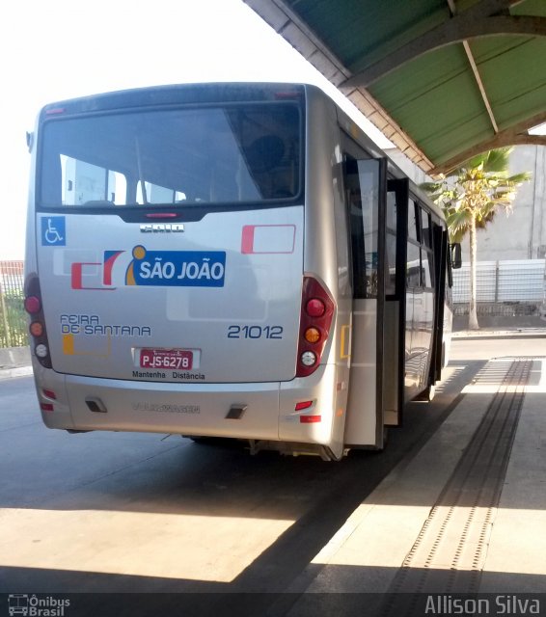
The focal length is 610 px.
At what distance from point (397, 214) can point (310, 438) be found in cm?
259

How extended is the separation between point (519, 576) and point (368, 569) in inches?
33.2

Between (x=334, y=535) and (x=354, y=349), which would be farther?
(x=354, y=349)

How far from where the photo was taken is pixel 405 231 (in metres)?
6.05

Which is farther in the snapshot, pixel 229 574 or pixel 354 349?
pixel 354 349

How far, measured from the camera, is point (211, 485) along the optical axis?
5.68 meters

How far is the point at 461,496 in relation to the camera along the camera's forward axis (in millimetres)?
4961

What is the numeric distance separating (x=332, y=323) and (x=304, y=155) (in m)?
1.22

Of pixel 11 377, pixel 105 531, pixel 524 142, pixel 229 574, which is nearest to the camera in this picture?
pixel 229 574

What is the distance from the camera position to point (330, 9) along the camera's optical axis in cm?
610

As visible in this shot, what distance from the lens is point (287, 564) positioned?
13.2 ft

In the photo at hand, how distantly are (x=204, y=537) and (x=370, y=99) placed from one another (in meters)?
6.28

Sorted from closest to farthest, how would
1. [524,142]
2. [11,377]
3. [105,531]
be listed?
[105,531] < [524,142] < [11,377]

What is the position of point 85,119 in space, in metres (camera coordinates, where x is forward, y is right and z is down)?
(4.91, -1.50, -1.52)

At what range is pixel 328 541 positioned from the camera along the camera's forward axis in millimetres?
4359

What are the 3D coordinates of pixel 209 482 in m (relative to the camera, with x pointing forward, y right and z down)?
(5.77, -0.59, 1.64)

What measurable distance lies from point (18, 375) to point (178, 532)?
11.4 metres

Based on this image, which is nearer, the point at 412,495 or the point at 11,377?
the point at 412,495

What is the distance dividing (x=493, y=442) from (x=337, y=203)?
3.70 m

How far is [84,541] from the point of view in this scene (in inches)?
173

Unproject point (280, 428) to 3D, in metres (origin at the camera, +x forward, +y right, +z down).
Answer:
(4.44, 0.05, 0.87)

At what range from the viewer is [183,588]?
12.0 feet

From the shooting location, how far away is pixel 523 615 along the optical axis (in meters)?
3.15
